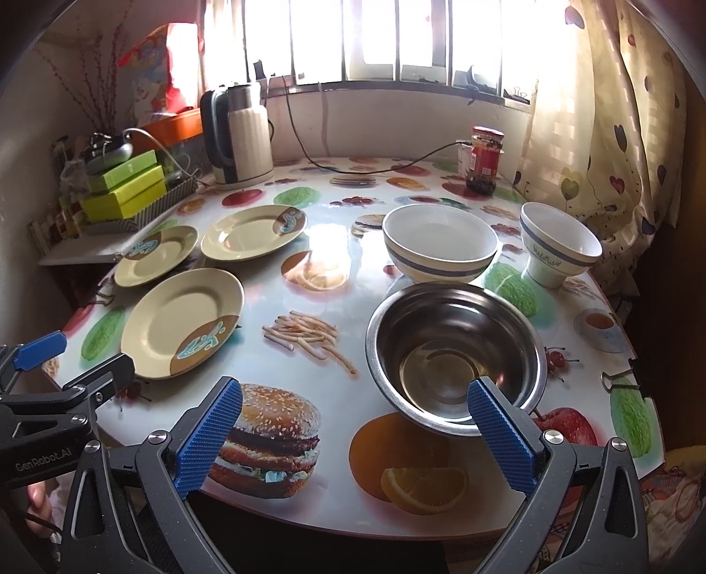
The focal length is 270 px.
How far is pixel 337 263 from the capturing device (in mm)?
300

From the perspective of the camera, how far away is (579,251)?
0.791ft

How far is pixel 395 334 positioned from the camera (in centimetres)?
19.6

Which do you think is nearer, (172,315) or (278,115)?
(172,315)

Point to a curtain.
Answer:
(618,133)

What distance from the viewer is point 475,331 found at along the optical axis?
204 mm

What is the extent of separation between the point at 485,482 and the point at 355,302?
0.189 meters

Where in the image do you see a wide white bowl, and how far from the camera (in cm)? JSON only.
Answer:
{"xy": [440, 242], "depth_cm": 26.6}

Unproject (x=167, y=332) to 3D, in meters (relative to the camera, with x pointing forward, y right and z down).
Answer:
(0.225, -0.186, 0.033)

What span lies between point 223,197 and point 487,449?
1.920 feet

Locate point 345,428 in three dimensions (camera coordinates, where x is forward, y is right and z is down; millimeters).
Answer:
(166, -5, 85)

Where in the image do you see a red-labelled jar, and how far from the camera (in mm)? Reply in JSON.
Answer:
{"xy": [486, 161], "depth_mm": 430}

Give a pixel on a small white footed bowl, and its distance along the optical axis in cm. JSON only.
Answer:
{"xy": [558, 245], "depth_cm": 20.5}

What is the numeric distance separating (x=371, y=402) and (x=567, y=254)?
0.758 feet

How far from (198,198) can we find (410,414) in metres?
0.594

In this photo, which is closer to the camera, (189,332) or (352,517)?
(352,517)

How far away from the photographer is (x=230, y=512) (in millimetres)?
121

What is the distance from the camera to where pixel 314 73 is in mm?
546

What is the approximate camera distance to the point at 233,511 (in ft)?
0.400

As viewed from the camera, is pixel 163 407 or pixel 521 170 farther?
pixel 521 170

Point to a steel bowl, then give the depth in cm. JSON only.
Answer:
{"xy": [455, 353], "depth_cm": 20.3}

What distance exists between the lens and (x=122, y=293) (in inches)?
10.99
